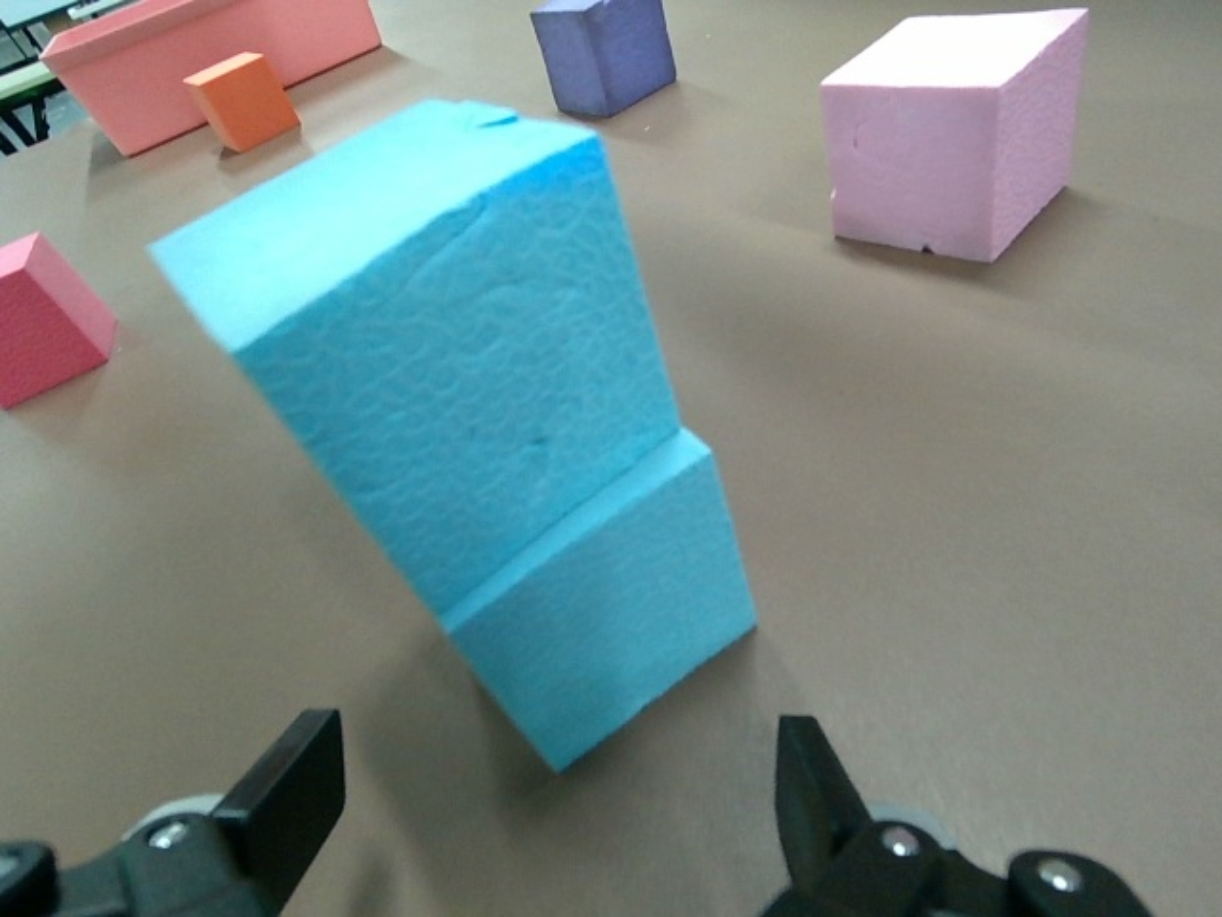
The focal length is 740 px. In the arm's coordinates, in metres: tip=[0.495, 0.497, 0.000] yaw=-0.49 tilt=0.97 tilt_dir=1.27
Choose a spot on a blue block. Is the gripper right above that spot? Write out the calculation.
Blue block: at (631, 593)
Spot straight below the gripper: (567, 730)
Offset right in the picture ≈ 0.022 m
Offset up in the picture ≈ 0.015 m
Picture right, in the arm's axes = (cos(yaw), sin(yaw)) = (cos(-0.49), sin(-0.49)) = (0.882, -0.471)
Picture up, in the arm's axes = (-sin(yaw), cos(yaw)) = (0.471, 0.882)
Move = offset right × picture right + offset up × picture up = 0.022 × (0.882, -0.471) + 0.015 × (0.471, 0.882) = (0.026, 0.003) m
Goal = tip + move = (0.495, 0.497) + (0.026, 0.003) = (0.521, 0.500) m
Distance to move = √(0.026² + 0.003²) = 0.026 m
Lined up (within 0.02 m)? 0.026 ≥ 0.02, so no
